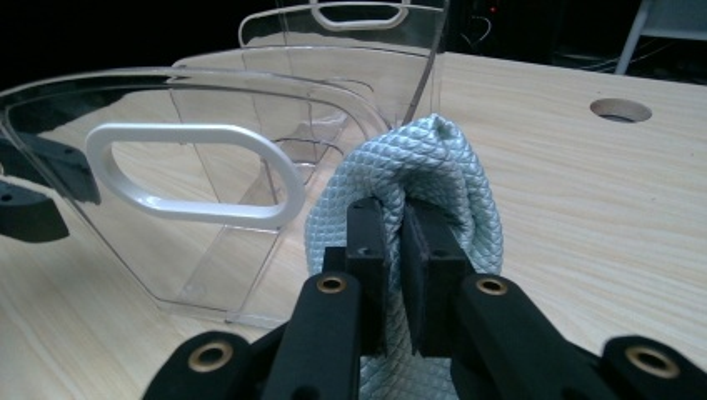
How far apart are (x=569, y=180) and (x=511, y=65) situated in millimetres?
235

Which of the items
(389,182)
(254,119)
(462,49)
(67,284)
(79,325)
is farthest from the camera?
(462,49)

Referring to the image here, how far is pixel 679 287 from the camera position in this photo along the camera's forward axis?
19.7cm

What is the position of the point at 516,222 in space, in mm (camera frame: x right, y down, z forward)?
(111, 16, 246)

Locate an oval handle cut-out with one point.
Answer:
[195,170]

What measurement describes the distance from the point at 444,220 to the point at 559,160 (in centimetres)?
25.4

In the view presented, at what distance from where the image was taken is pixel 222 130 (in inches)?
5.10

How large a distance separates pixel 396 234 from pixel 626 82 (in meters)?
0.423

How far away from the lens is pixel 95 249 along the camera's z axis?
0.890 feet

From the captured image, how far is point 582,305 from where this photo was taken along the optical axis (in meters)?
0.195

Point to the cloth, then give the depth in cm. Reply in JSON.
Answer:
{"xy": [434, 167], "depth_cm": 9.3}

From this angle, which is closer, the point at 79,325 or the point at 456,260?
the point at 456,260

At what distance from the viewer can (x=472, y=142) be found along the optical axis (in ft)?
1.074

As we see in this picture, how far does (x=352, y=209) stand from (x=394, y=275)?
0.020 metres

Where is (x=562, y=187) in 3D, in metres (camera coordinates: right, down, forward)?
(0.156, -0.009, 0.268)

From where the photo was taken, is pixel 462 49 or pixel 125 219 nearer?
pixel 125 219

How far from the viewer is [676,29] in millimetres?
1490

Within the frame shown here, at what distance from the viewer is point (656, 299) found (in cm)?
19.3

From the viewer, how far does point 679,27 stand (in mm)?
1481
